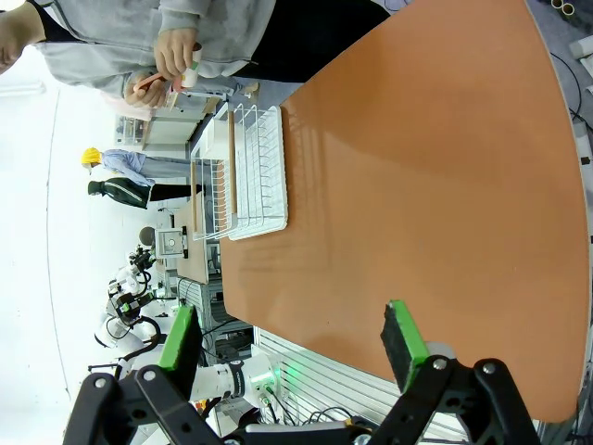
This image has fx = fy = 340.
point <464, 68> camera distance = 37.2 cm
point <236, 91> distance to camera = 318.9 cm
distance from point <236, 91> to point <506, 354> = 336.4 cm
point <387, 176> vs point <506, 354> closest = point <506, 354>
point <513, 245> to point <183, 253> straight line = 254.2 cm
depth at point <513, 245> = 32.7 cm
